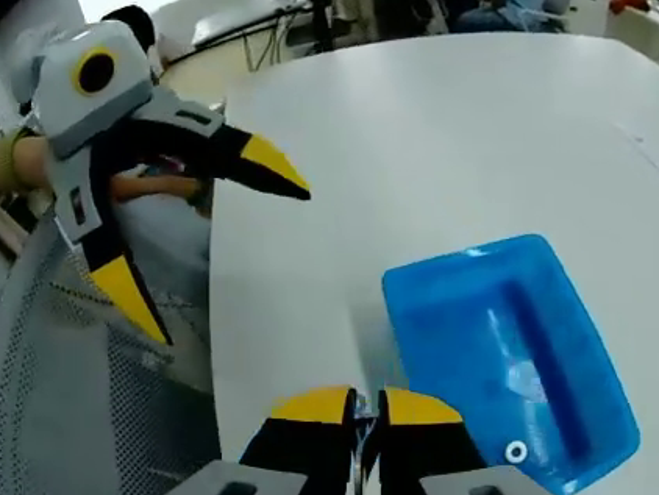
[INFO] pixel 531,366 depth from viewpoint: 19cm
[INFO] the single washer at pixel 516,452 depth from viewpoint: 16cm
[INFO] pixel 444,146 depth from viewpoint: 35cm
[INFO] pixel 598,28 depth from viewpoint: 153cm
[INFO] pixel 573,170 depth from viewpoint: 29cm
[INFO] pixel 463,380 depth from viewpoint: 20cm
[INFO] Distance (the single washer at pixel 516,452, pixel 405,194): 25cm
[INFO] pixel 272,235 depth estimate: 31cm
